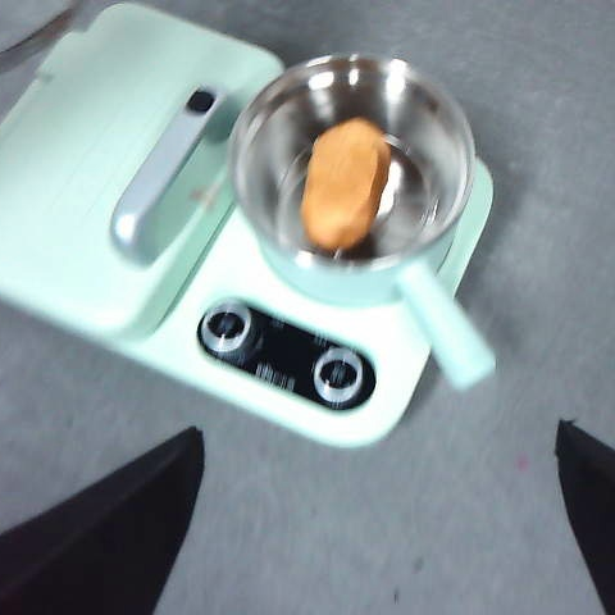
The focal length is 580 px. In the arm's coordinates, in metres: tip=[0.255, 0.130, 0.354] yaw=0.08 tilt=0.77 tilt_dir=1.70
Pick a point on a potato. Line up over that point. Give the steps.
Potato: at (346, 183)
Where the gripper would land: (397, 518)
Gap right in the picture: about -0.030 m
Gap up in the picture: about 0.190 m
Picture right, in the arm's axes = (cos(yaw), sin(yaw)) = (cos(0.08), sin(0.08)) = (0.997, 0.080)
Picture up, in the arm's axes = (-sin(yaw), cos(yaw)) = (-0.080, 0.997)
Move = gap right * picture right + gap up * picture up = -0.030 * (0.997, 0.080) + 0.190 * (-0.080, 0.997) = (-0.045, 0.187) m
Target = tip + move = (0.255, 0.130) + (-0.045, 0.187) = (0.210, 0.317) m
Length of the move = sqrt((-0.045)^2 + 0.187^2) = 0.192 m
Already lined up (within 0.02 m)? 0.192 >= 0.02, so no
